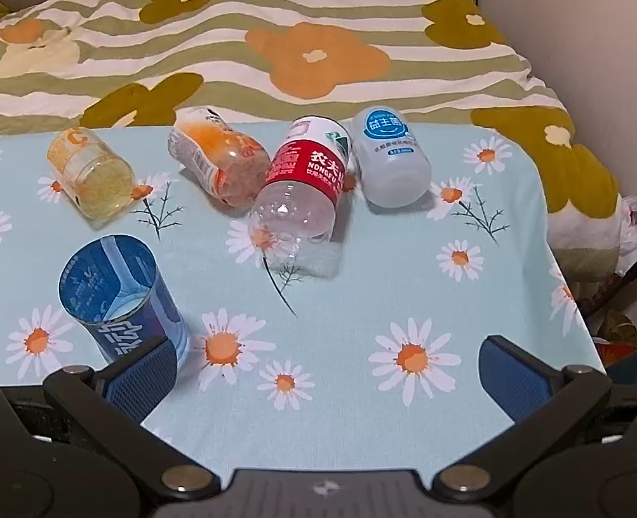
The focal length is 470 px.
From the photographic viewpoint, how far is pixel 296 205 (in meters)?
0.35

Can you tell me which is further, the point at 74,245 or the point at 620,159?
the point at 620,159

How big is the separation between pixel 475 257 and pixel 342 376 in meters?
0.15

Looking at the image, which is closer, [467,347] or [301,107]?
[467,347]

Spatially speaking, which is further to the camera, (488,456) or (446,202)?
(446,202)

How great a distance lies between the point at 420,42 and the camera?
942 mm

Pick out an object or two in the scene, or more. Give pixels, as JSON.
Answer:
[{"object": "cup", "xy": [120, 295]}]

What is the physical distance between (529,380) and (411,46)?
3.182ft

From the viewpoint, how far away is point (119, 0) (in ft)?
3.70

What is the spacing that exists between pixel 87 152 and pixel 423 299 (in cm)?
31.5

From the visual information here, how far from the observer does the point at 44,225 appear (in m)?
0.39

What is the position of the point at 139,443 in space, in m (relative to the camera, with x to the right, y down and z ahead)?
(-0.028, 0.029, 0.066)

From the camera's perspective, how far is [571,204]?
544mm

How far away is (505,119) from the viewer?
25.01 inches

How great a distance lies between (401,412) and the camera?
301 millimetres

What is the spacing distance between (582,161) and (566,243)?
0.423 ft

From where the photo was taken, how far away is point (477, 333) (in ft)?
1.11

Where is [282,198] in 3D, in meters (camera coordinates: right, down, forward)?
(-0.027, -0.045, 0.351)
